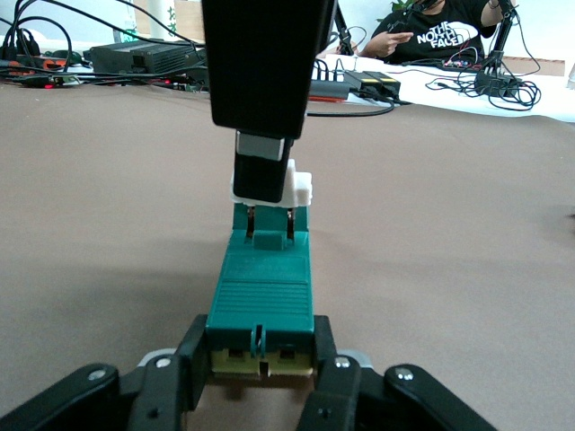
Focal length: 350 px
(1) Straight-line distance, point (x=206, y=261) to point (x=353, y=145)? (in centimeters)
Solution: Roughly 26.6 cm.
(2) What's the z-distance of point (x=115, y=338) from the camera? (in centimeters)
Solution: 16.3 cm from the camera.
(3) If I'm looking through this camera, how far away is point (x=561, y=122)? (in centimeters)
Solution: Roughly 56.7 cm from the viewpoint.
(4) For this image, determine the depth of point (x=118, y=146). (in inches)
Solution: Looks like 14.6 in.
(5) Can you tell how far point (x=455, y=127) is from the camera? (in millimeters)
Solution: About 515 mm from the camera.
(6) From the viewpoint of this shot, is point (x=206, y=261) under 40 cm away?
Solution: yep
